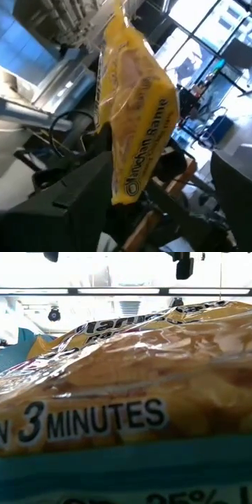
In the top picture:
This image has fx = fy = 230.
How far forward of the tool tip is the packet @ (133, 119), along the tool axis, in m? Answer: 0.055 m from the fingertips.
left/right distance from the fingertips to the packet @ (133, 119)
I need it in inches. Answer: It's 0.8 in to the left.
